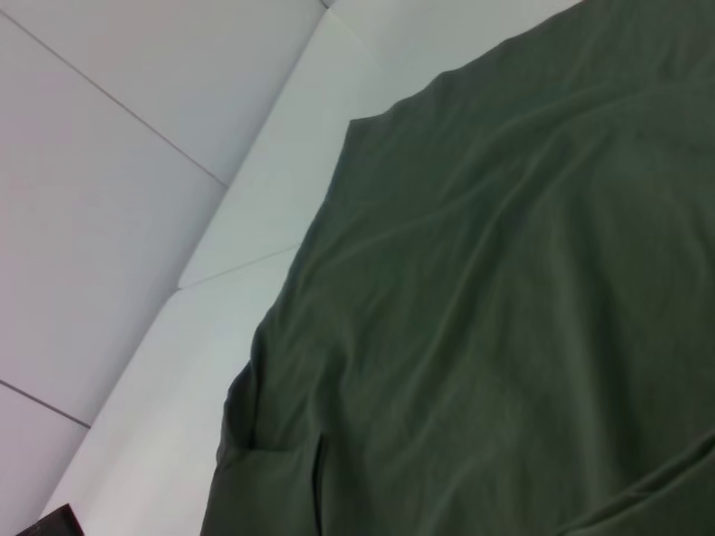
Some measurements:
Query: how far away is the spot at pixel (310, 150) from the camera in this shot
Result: roughly 32.3 inches
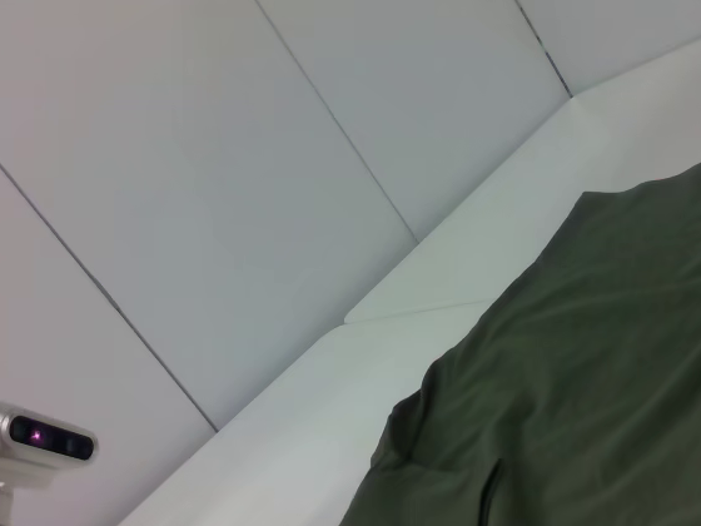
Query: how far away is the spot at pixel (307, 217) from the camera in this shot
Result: roughly 39.5 inches
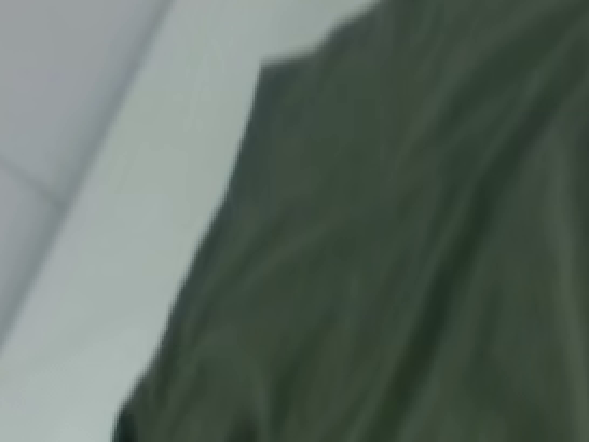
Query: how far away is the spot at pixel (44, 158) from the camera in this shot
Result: roughly 44.9 inches
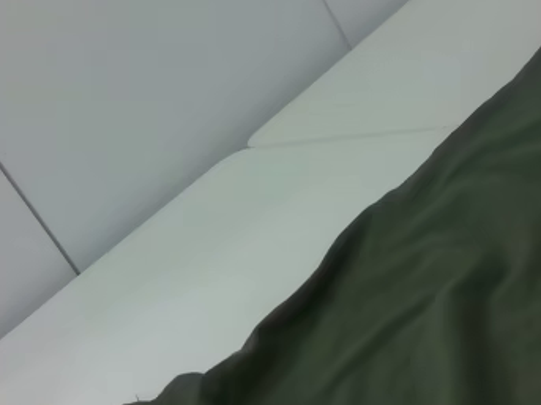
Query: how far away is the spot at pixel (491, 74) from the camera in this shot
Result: roughly 28.5 inches
